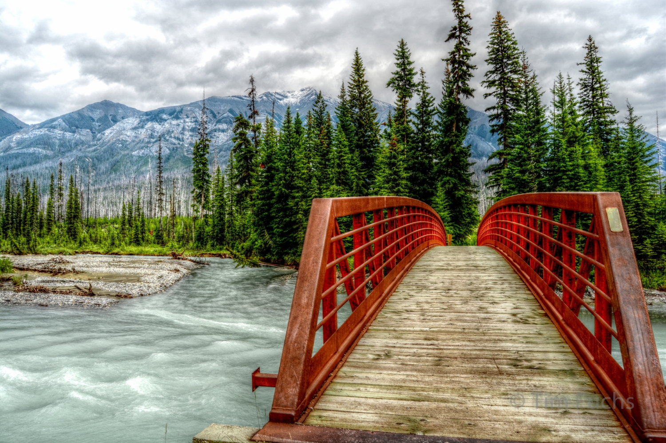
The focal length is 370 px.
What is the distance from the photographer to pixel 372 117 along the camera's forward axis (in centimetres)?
3778

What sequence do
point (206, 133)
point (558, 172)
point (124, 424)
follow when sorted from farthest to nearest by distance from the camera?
point (206, 133)
point (558, 172)
point (124, 424)

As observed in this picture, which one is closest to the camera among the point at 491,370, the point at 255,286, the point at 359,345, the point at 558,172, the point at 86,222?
the point at 491,370

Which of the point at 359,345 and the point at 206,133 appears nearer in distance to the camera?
the point at 359,345

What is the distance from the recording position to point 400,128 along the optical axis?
30203 millimetres

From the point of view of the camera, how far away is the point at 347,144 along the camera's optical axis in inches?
1157

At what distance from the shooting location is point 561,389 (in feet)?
9.32

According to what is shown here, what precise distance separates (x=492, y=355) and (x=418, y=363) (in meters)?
0.75

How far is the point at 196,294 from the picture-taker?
626 inches

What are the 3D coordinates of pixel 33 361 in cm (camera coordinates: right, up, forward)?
(-622, -290, 763)

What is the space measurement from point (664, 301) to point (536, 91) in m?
20.5

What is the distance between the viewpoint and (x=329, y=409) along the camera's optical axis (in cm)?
258

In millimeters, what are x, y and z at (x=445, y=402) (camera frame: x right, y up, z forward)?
(817, -1318, 2678)

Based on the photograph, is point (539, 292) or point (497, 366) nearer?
point (497, 366)

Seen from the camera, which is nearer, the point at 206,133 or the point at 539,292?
the point at 539,292

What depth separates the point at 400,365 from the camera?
337 cm

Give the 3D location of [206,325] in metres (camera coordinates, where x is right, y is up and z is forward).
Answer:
(-3.94, -3.22, 11.43)

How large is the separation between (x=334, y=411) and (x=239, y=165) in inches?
1387

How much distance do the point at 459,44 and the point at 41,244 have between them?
47661 mm

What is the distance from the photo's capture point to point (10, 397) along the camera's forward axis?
237 inches

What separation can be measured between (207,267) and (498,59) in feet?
86.7

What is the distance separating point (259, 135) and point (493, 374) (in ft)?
119

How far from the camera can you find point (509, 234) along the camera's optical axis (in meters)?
11.4
